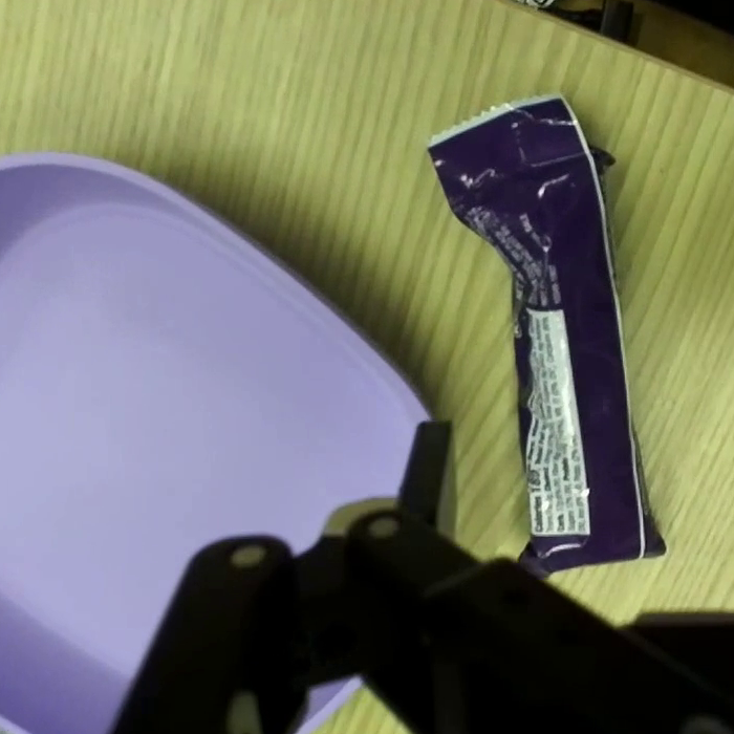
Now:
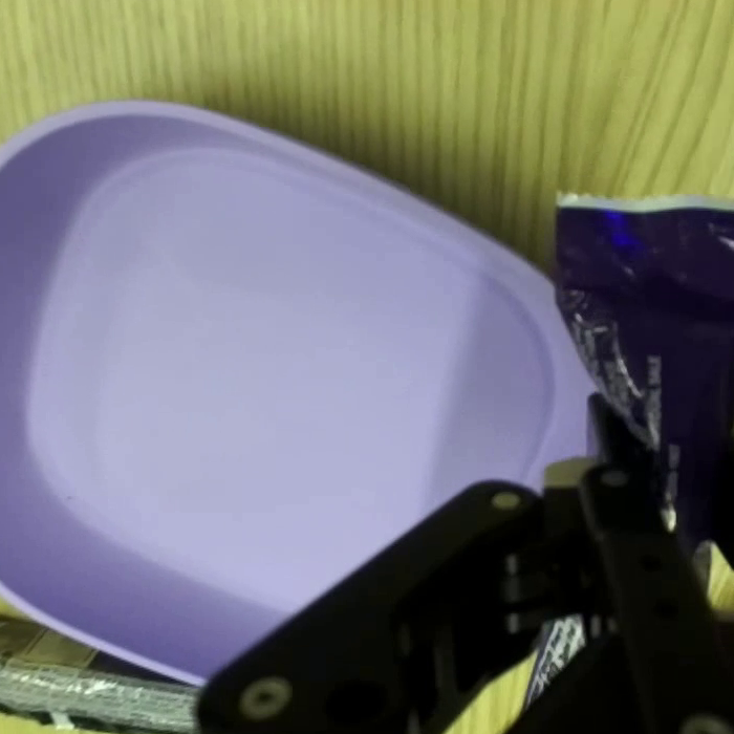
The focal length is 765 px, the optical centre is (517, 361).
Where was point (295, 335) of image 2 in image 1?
[188, 392]
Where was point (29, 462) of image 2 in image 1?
out of view
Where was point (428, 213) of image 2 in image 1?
[328, 314]
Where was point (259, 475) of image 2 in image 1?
[116, 516]
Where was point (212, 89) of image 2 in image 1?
[178, 165]
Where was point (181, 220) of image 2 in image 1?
[116, 266]
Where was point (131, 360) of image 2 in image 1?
[29, 377]
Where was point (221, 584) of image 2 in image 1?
[45, 618]
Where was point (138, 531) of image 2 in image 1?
out of view
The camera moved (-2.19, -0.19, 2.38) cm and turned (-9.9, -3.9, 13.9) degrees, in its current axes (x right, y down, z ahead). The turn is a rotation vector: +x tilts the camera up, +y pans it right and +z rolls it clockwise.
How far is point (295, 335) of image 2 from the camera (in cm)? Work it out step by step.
In image 1: (188, 392)
Lens distortion: small
Without the rotation = (188, 392) rotated by (9.9, 3.9, -13.9) degrees = (249, 332)
Shift in x = 249 - 295 = -46 px
Pixels from centre = 249 - 517 = -268 px
Depth = (focal length * move right - pixels from centre * move ahead) / shift = (765 * (-2.19) - (-268) * 2.38) / (-46) = (-1675.35 - (-637.84)) / (-46) = -1037.51 / (-46) = 22.6 cm
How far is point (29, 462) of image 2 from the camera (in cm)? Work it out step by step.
In image 1: out of view, so can't triangulate
Depth by eye ≈ 25.0 cm
